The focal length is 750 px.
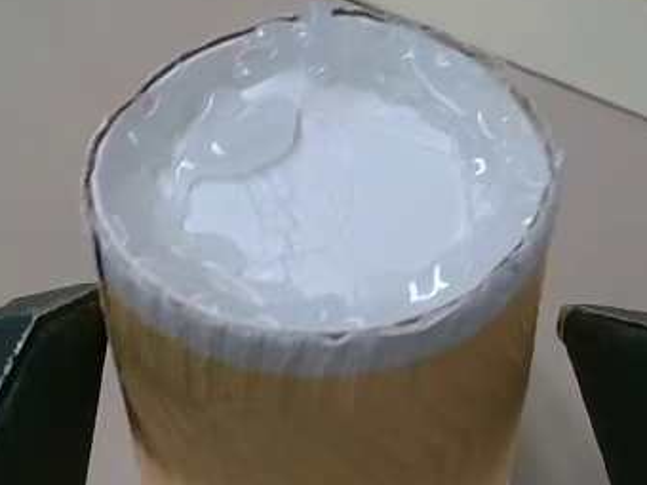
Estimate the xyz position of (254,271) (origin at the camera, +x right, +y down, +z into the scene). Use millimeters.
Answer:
(-7, 3, 76)

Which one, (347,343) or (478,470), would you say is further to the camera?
(478,470)

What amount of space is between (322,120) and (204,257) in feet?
0.087

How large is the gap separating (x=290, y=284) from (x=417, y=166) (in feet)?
0.073

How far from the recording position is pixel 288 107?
96 mm

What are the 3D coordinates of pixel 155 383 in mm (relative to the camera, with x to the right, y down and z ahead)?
(-19, 15, 81)

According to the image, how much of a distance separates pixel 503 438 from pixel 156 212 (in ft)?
0.178

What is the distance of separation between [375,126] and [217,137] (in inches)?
0.77

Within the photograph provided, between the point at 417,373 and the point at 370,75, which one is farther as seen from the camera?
the point at 370,75

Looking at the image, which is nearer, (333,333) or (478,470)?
(333,333)

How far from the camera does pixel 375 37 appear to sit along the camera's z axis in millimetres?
101

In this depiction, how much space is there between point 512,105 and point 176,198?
43 mm

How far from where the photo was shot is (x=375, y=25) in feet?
0.335

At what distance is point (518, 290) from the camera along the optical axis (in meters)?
0.080

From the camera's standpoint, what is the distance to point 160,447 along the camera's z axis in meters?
0.087

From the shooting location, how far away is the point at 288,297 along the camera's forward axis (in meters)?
0.074

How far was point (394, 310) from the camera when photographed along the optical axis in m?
0.073

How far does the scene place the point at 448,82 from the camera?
9.5 cm

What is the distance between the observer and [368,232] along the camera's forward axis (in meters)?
0.081

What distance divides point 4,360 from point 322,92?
0.168 feet

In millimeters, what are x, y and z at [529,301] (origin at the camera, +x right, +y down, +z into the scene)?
(24, 7, 88)
